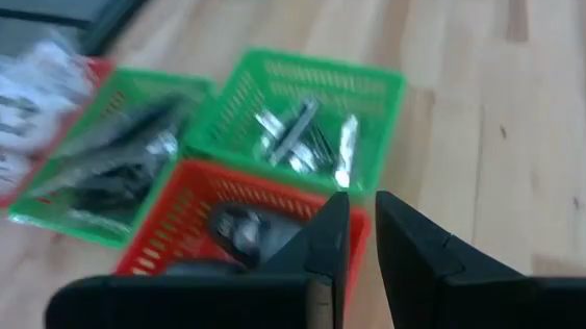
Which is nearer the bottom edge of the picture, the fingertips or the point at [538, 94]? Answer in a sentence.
The fingertips are closer to the bottom edge than the point at [538, 94].
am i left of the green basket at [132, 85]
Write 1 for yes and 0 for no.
0
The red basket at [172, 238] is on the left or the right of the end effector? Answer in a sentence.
Relative to the end effector, the red basket at [172, 238] falls on the left.
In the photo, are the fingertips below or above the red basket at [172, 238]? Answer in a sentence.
The fingertips appear above the red basket at [172, 238] in the photo.
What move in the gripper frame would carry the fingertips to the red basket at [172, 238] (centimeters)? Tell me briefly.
Move 13.5cm to the left, 9.9cm down and 11.9cm forward.
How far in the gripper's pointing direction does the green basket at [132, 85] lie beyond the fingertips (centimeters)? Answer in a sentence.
In the gripper's forward direction, the gap from the tips to the green basket at [132, 85] measures 23.0cm.
